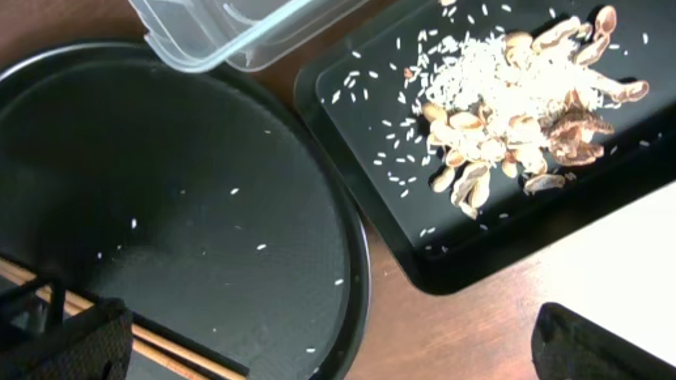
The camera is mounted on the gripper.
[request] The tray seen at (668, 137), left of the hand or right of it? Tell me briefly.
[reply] Should be right.
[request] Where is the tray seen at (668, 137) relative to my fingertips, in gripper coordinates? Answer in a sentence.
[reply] You'd move 23.4cm to the right, 3.1cm down and 20.4cm forward.
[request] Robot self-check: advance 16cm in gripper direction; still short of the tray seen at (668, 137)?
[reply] yes
